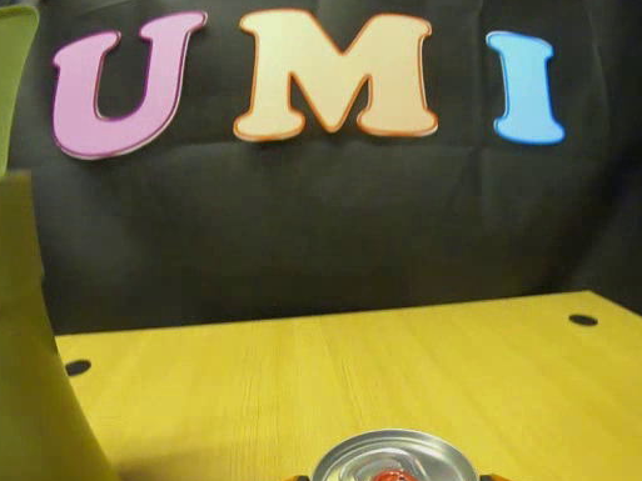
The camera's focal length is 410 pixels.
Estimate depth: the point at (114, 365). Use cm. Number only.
50.3

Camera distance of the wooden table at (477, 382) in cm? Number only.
40.0

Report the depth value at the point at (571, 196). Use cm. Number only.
66.5

